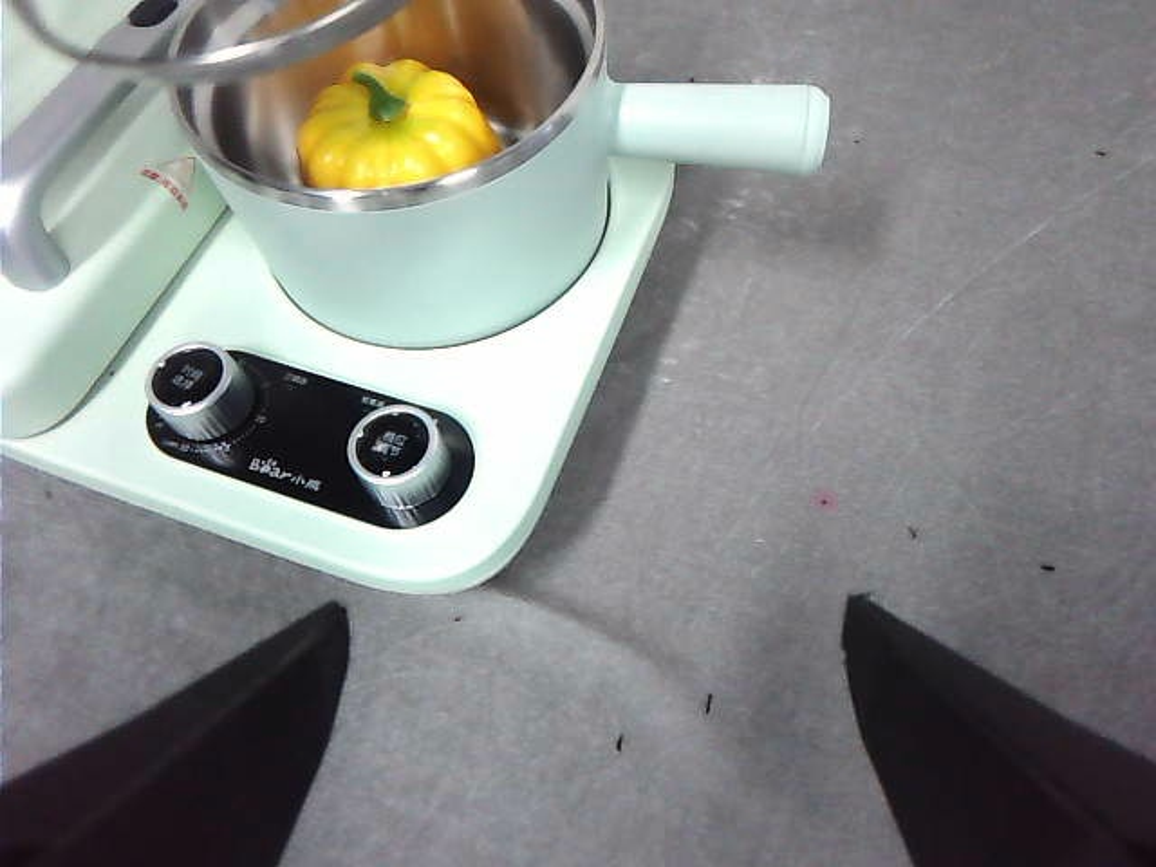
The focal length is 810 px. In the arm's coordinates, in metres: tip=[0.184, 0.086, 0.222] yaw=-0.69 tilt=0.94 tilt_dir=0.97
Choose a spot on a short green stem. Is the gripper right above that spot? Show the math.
Short green stem: at (387, 105)
Spot straight below the gripper: (656, 815)
Offset right in the picture ≈ -0.092 m
Offset up in the picture ≈ 0.239 m
Picture right, in the arm's axes = (cos(yaw), sin(yaw)) = (cos(-0.69), sin(-0.69)) = (0.771, -0.637)
Picture up, in the arm's axes = (-sin(yaw), cos(yaw)) = (0.637, 0.771)
Move = offset right * picture right + offset up * picture up = -0.092 * (0.771, -0.637) + 0.239 * (0.637, 0.771) = (0.081, 0.243) m
Target = tip + move = (0.184, 0.086) + (0.081, 0.243) = (0.265, 0.329) m
Length of the move = sqrt(0.081^2 + 0.243^2) = 0.256 m
Lined up (within 0.02 m)? 0.256 >= 0.02, so no
